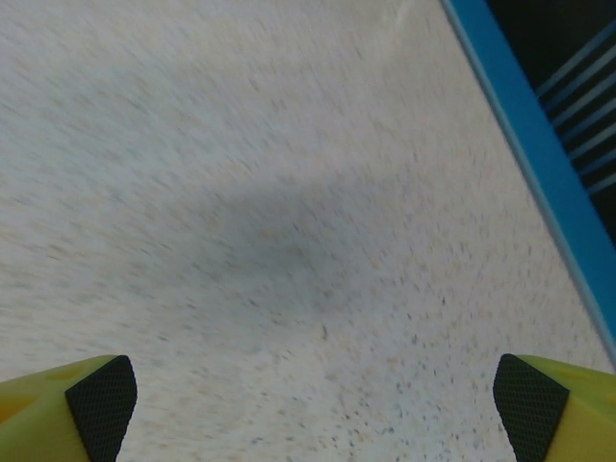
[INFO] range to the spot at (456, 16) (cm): 39.3
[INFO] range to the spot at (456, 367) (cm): 24.0
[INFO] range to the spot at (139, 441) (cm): 18.7
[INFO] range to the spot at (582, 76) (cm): 33.5
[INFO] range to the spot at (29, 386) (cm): 7.3
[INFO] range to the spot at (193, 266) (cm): 22.6
